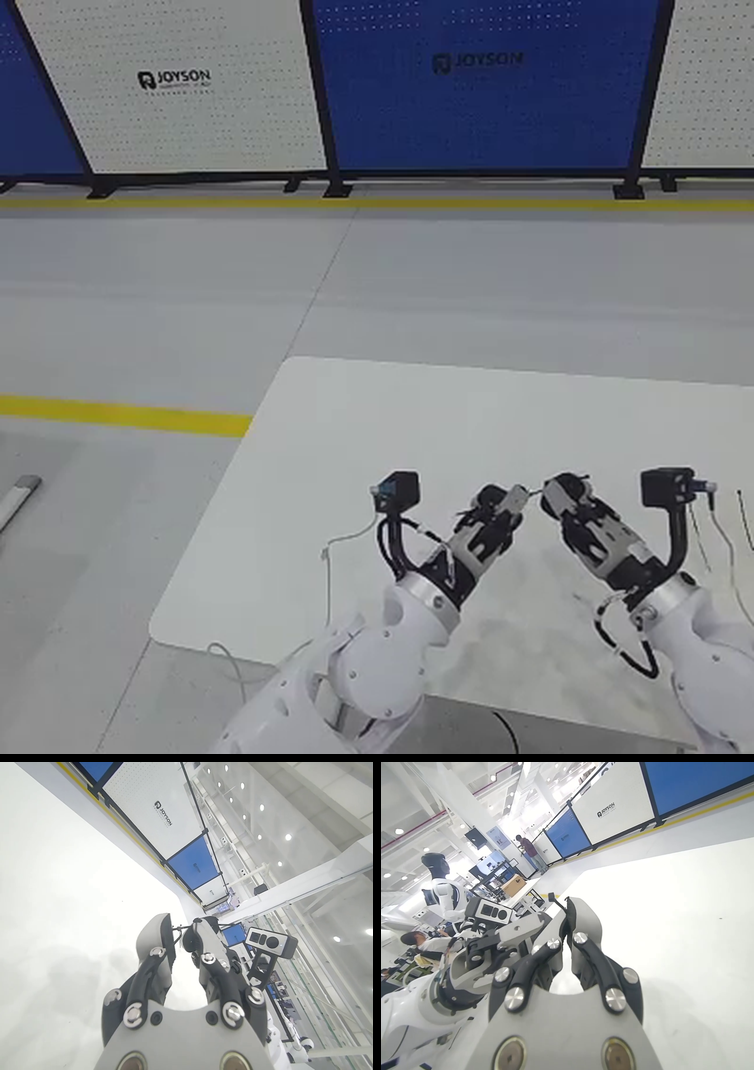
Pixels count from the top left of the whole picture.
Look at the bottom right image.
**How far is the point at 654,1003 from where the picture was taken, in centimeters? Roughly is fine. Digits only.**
18

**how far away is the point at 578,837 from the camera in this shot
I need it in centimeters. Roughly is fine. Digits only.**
302

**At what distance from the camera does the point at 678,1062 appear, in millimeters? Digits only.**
136

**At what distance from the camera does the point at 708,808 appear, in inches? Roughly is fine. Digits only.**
57

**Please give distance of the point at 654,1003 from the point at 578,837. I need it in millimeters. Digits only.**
3354

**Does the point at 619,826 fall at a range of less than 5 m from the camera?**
Yes.

